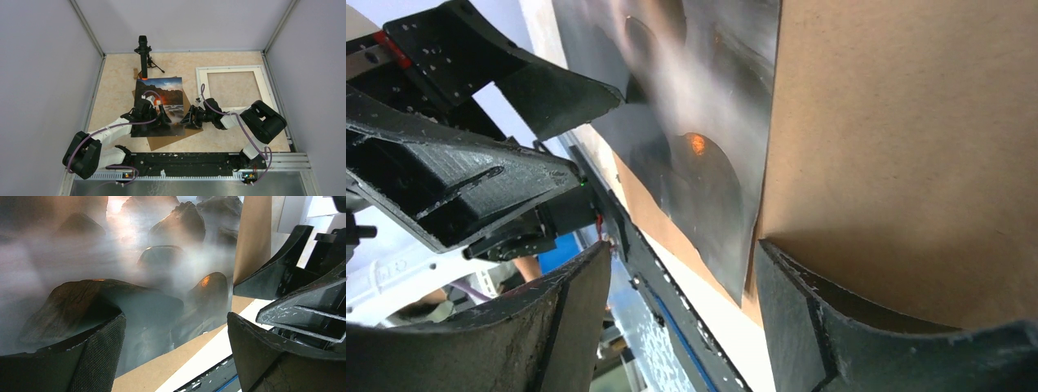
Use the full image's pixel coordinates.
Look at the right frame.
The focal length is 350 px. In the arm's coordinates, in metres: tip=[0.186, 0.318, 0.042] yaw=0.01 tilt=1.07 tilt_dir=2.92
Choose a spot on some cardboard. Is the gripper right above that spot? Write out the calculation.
Cardboard: pixel (901, 122)
Where the gripper would land: (738, 224)
Error right in the picture ~ 0.054 m
Error up in the picture ~ 0.073 m
Picture right, in the arm's axes = (cos(yaw), sin(yaw)) = (cos(0.01), sin(0.01)) = (1.000, 0.010)
Picture up, in the arm's axes = (-sin(yaw), cos(yaw)) = (-0.010, 1.000)
Move = error right * picture right + error up * picture up = 0.054 * (1.000, 0.010) + 0.073 * (-0.010, 1.000) = (0.053, 0.074) m
New position = tip + move = (0.186, 0.318) + (0.053, 0.074) = (0.239, 0.392) m
Distance to move = sqrt(0.053**2 + 0.074**2) = 0.091 m
Lined up (within 0.02 m)? 0.091 >= 0.02, so no
